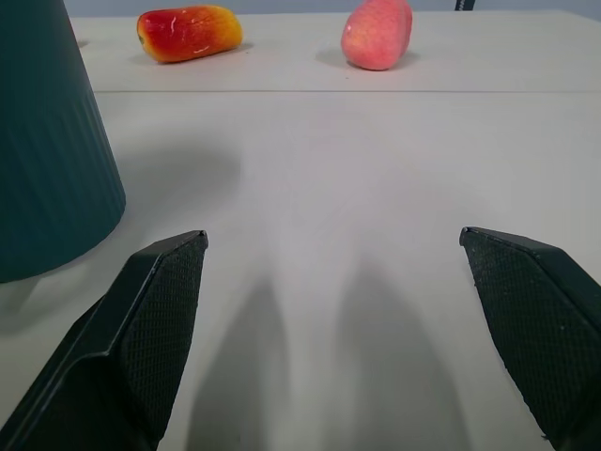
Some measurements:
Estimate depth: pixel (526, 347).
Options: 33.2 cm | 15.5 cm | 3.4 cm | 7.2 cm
7.2 cm
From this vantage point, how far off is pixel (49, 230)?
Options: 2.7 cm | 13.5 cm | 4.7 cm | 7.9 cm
13.5 cm
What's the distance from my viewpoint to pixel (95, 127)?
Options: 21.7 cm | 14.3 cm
14.3 cm
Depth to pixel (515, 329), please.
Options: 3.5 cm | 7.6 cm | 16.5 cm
7.6 cm
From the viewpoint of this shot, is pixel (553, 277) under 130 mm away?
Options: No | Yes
Yes
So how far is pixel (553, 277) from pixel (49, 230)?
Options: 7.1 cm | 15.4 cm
15.4 cm
